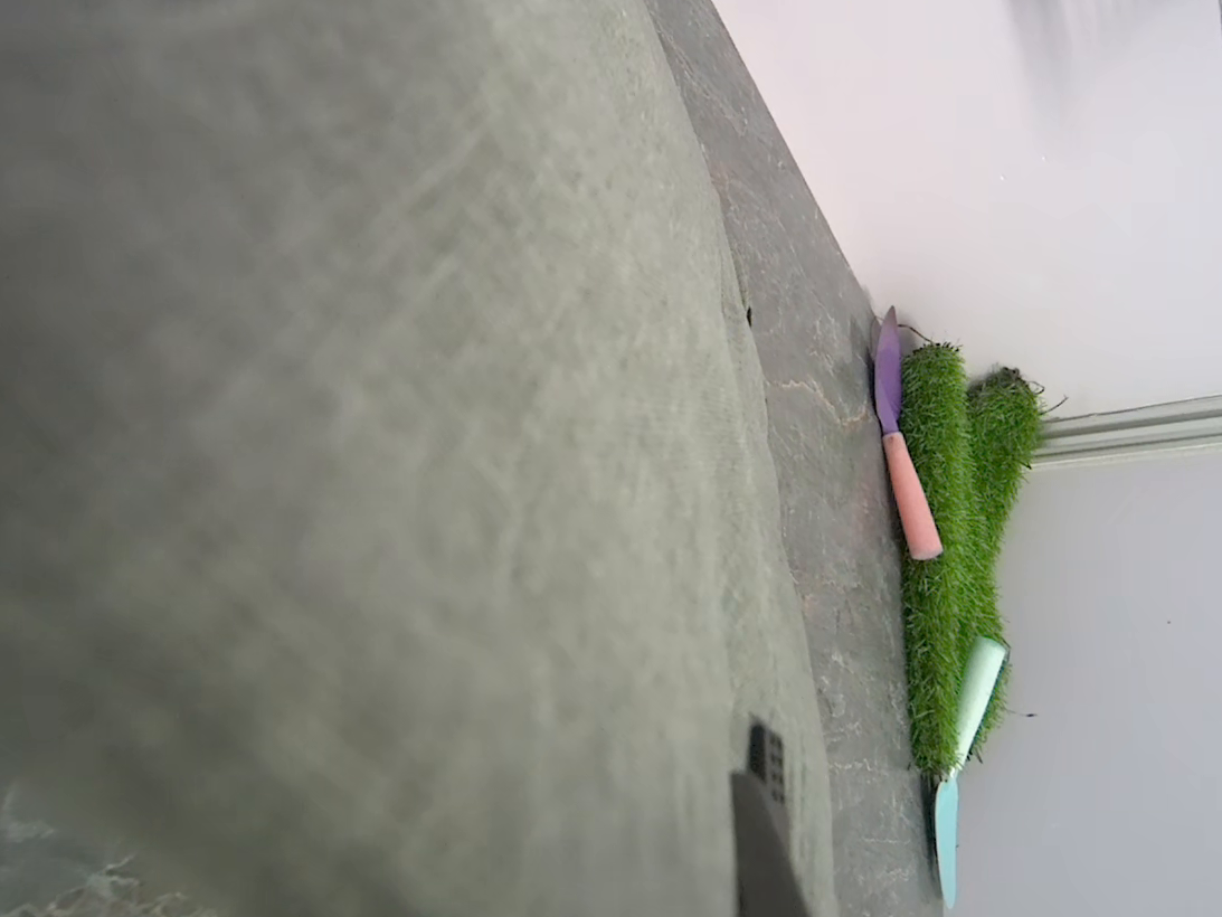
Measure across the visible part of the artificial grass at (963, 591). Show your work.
Real size ≈ 35.1 cm
Opposite edges: (956, 768), (972, 388)
Size in the image = √((972 − 956)² + (768 − 388)²) = 380 px
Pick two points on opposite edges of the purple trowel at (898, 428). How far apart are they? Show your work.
Real size ≈ 19.0 cm
Opposite edges: (879, 330), (925, 559)
Size in the image = √((925 − 879)² + (559 − 330)²) = 234 px
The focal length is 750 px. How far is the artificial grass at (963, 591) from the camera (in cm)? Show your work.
Distance from the camera = focal length × real size / size in the image = 750 × 35.1 / 380 = 69.3 cm
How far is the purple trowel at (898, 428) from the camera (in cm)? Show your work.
Distance from the camera = focal length × real size / size in the image = 750 × 19.0 / 234 = 60.9 cm
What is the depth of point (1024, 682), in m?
0.733
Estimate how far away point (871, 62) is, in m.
0.532
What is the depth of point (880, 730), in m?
0.550
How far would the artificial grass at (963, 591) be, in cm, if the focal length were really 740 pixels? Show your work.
Distance from the camera = focal length × real size / size in the image = 740 × 35.1 / 380 = 68.4 cm
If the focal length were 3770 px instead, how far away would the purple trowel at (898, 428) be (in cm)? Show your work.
Distance from the camera = focal length × real size / size in the image = 3770 × 19.0 / 234 = 306.1 cm
